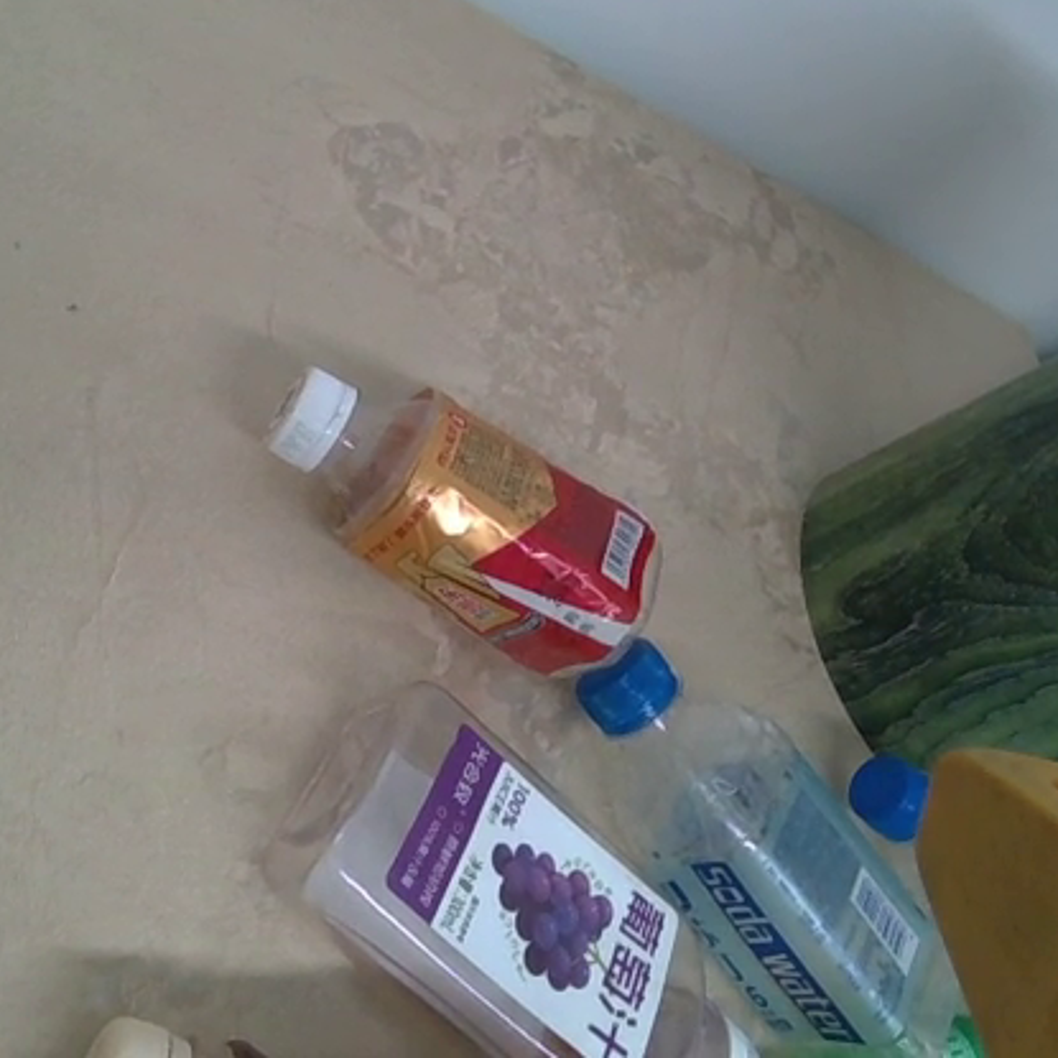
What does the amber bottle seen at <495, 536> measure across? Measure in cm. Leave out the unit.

5.9

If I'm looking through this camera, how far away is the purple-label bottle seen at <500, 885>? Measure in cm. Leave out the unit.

26.7

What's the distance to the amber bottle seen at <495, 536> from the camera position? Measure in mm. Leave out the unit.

301

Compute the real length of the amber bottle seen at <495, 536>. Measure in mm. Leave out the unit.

132

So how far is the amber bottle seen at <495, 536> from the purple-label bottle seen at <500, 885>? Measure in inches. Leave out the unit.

3.8

